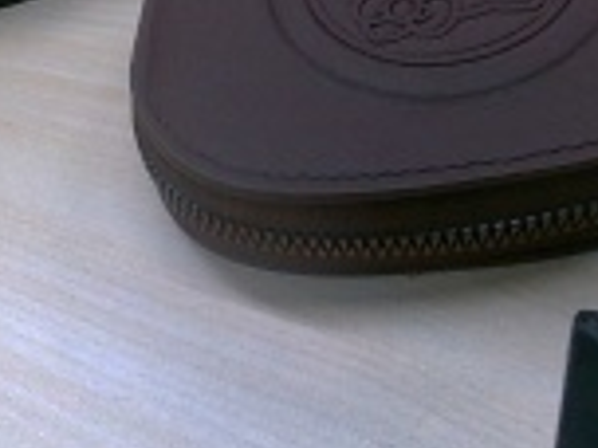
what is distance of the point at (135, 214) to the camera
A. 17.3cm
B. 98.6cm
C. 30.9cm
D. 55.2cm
A
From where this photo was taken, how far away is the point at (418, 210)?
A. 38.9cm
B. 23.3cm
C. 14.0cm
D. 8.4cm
C
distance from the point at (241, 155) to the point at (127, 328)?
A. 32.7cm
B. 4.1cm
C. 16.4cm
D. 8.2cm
B
